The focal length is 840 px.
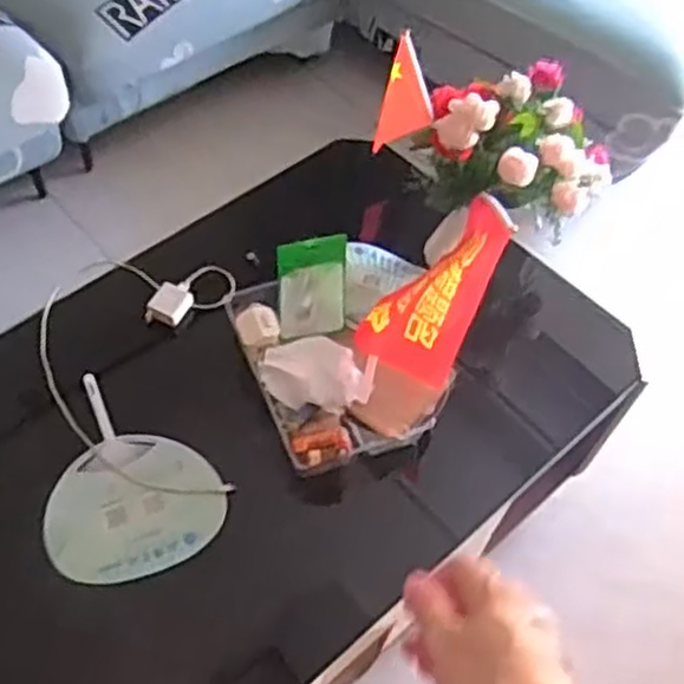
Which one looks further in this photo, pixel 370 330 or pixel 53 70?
pixel 53 70

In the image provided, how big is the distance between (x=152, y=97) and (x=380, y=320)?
39.52 inches

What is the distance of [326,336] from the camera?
3.936 feet

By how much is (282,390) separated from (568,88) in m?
1.087

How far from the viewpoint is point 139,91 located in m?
1.783

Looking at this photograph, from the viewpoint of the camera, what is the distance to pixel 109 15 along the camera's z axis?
64.89 inches

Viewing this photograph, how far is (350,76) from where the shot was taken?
2.314 m

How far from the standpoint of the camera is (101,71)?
1705 mm

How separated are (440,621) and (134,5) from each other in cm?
156.2

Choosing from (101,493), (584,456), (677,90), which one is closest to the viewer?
(101,493)

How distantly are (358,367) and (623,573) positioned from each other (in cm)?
101.9

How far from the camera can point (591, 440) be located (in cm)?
148.9

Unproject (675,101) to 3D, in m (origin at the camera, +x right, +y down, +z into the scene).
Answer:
(0.666, -0.482, 1.726)

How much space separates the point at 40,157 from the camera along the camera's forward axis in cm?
175.5

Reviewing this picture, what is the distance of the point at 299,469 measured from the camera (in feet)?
3.615

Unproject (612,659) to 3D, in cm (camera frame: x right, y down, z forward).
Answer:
(55.7, 65.6, 174.1)

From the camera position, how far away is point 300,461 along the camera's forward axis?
43.17 inches

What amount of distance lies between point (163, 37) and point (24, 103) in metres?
0.321

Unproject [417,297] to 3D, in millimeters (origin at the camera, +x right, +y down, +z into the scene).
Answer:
(98, -58, 1101)

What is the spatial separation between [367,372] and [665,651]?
977 millimetres

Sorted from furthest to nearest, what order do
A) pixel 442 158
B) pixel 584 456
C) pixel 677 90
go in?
pixel 677 90
pixel 584 456
pixel 442 158

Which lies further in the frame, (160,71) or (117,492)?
(160,71)

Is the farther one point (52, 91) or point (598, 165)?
point (52, 91)
